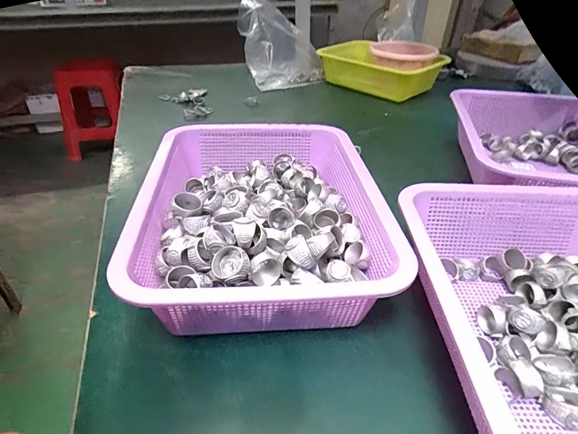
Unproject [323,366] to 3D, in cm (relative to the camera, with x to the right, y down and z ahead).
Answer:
(2.8, 11.9, 30.1)

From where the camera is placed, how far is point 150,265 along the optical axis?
0.307m

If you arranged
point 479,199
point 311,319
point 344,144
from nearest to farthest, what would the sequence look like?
point 311,319
point 479,199
point 344,144

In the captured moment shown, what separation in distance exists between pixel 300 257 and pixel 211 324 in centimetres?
9.1

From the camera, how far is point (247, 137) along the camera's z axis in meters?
0.494

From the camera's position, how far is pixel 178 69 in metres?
0.896

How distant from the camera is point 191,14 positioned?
1276 millimetres

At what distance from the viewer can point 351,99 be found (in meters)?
0.775

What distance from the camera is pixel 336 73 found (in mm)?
931

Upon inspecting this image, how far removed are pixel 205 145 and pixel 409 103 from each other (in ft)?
1.657

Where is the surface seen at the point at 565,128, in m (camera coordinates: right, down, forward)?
(0.439, -0.139, 0.606)

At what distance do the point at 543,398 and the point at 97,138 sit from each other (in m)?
1.875

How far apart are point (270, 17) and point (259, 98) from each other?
1.030ft

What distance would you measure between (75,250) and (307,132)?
1.222 m

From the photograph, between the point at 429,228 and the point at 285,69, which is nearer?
the point at 429,228

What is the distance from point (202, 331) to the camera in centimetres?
30.9

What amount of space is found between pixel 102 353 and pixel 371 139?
0.557 meters

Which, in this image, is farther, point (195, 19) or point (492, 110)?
point (195, 19)

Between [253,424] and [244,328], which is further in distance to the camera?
[244,328]

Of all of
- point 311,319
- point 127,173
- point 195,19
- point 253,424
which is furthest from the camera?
point 195,19

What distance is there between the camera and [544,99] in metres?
0.609

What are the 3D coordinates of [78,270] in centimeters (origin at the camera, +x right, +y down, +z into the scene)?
(-70.9, 18.2, 125.8)

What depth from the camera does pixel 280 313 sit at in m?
0.288
